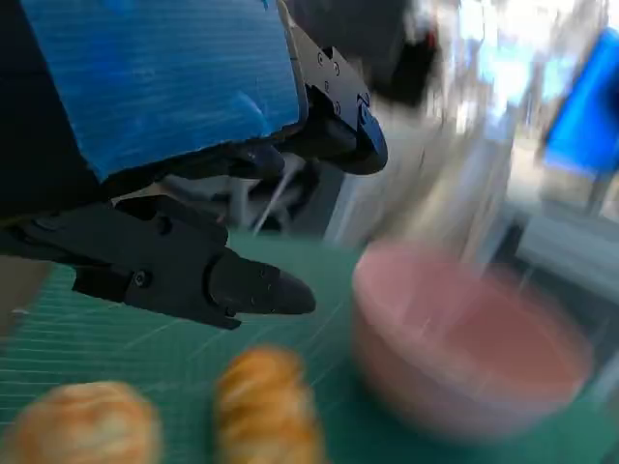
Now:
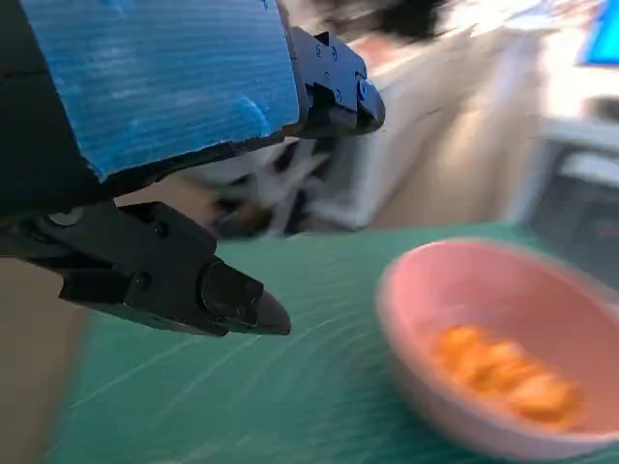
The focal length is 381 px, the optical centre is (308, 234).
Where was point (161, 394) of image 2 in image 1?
[113, 336]
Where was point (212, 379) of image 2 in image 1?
[168, 331]
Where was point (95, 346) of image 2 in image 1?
[49, 285]
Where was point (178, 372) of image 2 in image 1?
[134, 320]
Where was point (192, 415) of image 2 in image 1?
[144, 359]
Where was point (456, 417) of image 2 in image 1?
[405, 373]
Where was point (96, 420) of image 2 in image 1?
[40, 348]
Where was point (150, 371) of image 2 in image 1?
[105, 315]
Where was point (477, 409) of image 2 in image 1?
[426, 359]
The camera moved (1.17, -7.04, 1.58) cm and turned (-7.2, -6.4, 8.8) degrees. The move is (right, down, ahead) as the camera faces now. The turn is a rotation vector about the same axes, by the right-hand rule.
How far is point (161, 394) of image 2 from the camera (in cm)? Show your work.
Match in image 1: (113, 336)
Lens distortion: small
With the camera's turn undone = (113, 336) rotated by (7.2, 6.4, -8.8) degrees = (181, 306)
Shift in y = 306 - 394 = -88 px
Pixels from centre = 306 - 234 = 72 px
Depth = (focal length * move down - pixels from centre * move ahead) / shift = (381 * (-7.04) - 72 * 1.58) / (-88) = (-2682.24 - 113.76) / (-88) = -2796 / (-88) = 31.8 cm
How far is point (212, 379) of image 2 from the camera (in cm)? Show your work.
Match in image 1: (168, 331)
Lens distortion: small
With the camera's turn undone = (168, 331) rotated by (7.2, 6.4, -8.8) degrees = (229, 295)
Shift in y = 295 - 379 = -84 px
Pixels from centre = 295 - 234 = 61 px
Depth = (focal length * move down - pixels from centre * move ahead) / shift = (381 * (-7.04) - 61 * 1.58) / (-84) = (-2682.24 - 96.38) / (-84) = -2778.62 / (-84) = 33.1 cm
